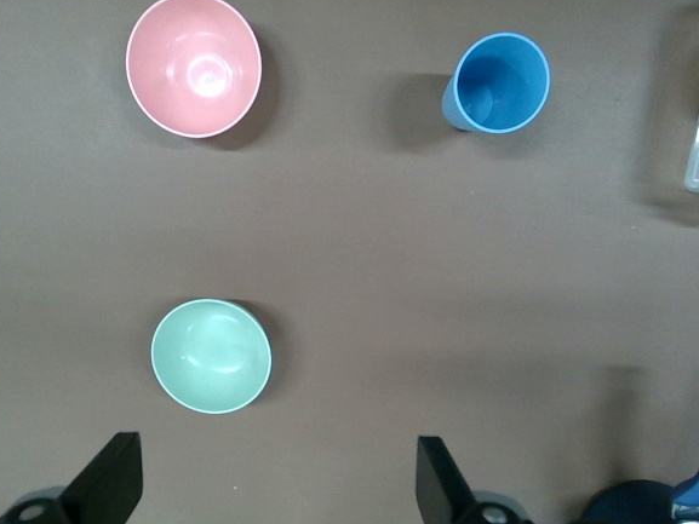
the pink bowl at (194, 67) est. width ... 134 mm
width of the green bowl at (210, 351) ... 134 mm
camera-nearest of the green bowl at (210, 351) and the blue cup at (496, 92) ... the blue cup
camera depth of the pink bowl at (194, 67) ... 507 mm
